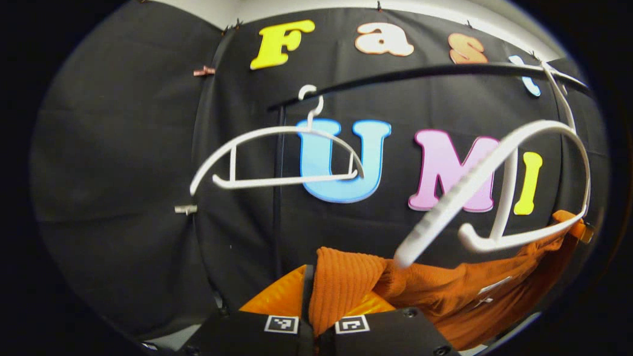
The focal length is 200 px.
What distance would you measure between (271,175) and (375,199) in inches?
15.08

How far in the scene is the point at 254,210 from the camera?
0.734m

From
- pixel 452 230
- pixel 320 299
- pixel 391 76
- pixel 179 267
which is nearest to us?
pixel 320 299

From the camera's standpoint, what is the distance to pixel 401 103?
1.796 feet

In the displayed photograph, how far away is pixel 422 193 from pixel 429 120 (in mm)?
272

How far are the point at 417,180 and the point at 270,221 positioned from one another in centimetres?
55.8

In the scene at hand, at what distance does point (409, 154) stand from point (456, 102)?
28.8cm

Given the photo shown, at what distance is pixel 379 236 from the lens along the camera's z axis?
606 millimetres

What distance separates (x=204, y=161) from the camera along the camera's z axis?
0.775 m

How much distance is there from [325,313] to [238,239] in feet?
2.639

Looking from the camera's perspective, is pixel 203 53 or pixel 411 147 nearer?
pixel 411 147

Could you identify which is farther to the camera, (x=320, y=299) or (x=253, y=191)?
(x=253, y=191)

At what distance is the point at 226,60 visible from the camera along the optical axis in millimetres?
759

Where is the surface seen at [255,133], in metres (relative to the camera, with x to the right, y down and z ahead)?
(-0.086, -0.071, 0.257)

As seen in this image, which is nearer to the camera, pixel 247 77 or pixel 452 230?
pixel 452 230

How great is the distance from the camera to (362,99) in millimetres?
585

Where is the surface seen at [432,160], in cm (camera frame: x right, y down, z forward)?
(36.6, -6.1, 53.1)

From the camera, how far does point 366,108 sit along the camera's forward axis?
583 mm

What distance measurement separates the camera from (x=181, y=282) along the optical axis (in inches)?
24.89

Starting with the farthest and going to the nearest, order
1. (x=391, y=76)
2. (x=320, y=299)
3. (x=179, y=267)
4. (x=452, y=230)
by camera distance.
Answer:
(x=179, y=267), (x=452, y=230), (x=391, y=76), (x=320, y=299)

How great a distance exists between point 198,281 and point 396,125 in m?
1.192

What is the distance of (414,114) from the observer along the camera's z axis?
0.538 meters

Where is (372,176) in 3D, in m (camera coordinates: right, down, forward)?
(0.177, -0.005, 0.594)
